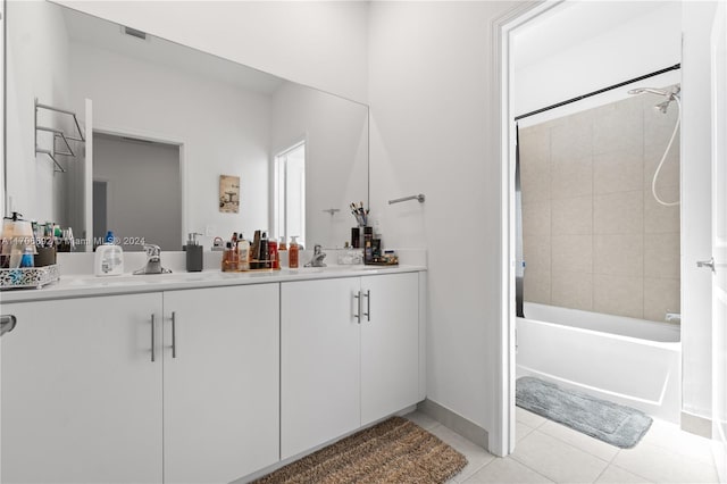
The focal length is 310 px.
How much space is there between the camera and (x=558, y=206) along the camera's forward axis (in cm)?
290

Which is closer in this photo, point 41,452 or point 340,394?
point 41,452

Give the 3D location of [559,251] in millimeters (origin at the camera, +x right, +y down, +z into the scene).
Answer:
(1808, 89, 2896)

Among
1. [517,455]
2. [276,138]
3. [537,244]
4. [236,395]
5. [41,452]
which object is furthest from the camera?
[537,244]

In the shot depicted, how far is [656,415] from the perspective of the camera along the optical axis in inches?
69.5

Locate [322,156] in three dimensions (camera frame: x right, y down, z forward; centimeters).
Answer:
(-28, -58, 214)

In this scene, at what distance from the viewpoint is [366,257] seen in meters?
2.05

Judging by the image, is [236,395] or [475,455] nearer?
[236,395]

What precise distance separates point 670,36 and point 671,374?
2.27m

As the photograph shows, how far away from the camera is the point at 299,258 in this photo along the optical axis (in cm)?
200

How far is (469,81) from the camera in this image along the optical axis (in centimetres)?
161

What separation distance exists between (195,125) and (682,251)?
269 cm

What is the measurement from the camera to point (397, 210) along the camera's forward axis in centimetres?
205

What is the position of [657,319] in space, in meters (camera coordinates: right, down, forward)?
(2.17, 0.58, 2.32)

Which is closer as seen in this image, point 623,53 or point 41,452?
point 41,452

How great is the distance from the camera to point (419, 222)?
1.89 metres

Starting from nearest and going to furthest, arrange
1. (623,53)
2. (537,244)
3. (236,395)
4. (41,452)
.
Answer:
(41,452)
(236,395)
(623,53)
(537,244)

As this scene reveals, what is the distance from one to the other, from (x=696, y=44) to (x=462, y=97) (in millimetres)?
1269

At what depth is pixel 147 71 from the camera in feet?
4.86

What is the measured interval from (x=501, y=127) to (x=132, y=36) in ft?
5.75

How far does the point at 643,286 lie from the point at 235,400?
2884mm

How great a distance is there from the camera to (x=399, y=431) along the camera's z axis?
166 cm

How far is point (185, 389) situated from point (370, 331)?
2.75 feet
